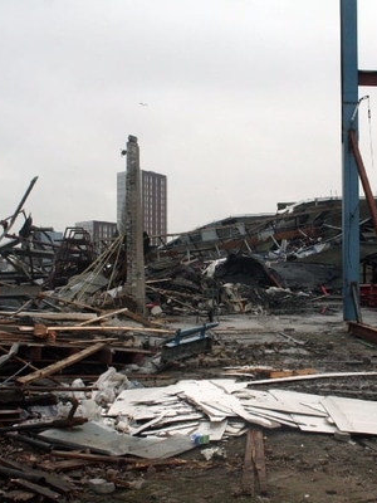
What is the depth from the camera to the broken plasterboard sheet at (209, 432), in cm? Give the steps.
Opposite edges: (191, 434), (226, 427)
True span across the line of sight ≈ 30.0 cm
Span in the image = sqrt((226 - 191)^2 + (434 - 427)^2) = 36 px
Focal length ≈ 600 px
Distance = focal length * true span / span in the image = 600 * 30.0 / 36 = 500.0 cm
